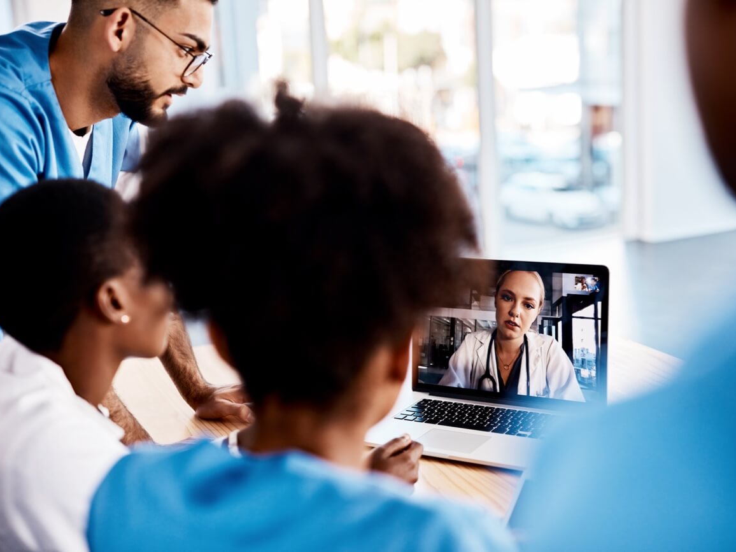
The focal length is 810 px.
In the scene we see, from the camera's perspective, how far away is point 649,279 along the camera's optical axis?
4.76 metres

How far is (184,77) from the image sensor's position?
160 centimetres

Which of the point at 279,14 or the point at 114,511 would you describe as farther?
the point at 279,14

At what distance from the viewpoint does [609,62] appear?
574 cm

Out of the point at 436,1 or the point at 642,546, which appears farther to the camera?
the point at 436,1

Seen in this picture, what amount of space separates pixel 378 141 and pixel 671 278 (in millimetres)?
4556

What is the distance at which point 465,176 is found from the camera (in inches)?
27.5

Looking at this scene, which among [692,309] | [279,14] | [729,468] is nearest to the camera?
[729,468]

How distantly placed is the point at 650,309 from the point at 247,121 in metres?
3.89

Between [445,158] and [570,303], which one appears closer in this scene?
[445,158]

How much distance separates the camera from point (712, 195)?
0.42 m

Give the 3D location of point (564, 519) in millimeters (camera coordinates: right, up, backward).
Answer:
(129, -160, -532)

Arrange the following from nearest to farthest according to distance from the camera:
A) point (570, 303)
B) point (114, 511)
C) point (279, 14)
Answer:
point (114, 511) < point (570, 303) < point (279, 14)

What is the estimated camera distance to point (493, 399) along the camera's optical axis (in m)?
1.33

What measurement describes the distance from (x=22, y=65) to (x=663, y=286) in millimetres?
3916

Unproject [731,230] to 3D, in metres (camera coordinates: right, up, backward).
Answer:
(2.72, 0.34, -6.04)

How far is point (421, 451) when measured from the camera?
1.07m

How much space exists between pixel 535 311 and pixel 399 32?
13.6 feet

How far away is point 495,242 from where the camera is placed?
548 centimetres

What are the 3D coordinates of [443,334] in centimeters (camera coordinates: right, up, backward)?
(13, -10, -138)

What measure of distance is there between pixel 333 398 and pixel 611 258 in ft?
16.4

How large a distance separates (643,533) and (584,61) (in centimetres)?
557

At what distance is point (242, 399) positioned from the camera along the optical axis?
4.78ft
